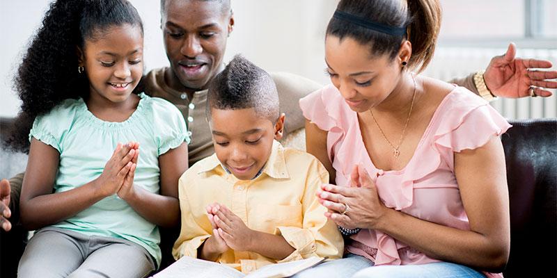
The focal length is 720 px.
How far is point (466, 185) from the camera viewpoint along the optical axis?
1832 mm

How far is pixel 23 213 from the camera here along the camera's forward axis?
2.15m

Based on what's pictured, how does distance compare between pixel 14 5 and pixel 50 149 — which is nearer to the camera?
pixel 50 149

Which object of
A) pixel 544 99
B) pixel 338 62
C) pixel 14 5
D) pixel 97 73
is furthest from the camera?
pixel 544 99

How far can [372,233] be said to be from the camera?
202 cm

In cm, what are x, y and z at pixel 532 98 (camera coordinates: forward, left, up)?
(404, -144, 23)

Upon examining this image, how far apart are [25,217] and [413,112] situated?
1186mm

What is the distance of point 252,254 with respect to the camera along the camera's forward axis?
2.02 meters

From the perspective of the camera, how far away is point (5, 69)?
331cm

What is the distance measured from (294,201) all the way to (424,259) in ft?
1.30

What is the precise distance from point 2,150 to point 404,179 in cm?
136

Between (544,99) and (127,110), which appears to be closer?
(127,110)

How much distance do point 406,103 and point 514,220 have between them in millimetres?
566

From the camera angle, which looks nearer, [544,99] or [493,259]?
[493,259]

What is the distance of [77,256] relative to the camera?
2086mm

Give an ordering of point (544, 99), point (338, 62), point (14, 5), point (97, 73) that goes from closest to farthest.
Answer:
1. point (338, 62)
2. point (97, 73)
3. point (14, 5)
4. point (544, 99)

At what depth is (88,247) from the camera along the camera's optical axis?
6.98ft

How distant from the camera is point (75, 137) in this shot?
2209mm

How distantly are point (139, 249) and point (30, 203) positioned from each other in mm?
351

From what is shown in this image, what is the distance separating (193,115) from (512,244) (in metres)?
1.12

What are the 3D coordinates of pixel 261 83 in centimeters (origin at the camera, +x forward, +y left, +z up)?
(205, 5, 16)

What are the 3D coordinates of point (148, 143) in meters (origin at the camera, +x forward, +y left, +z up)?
(2.23, 0.40, -0.01)

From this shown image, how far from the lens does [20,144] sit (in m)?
2.37
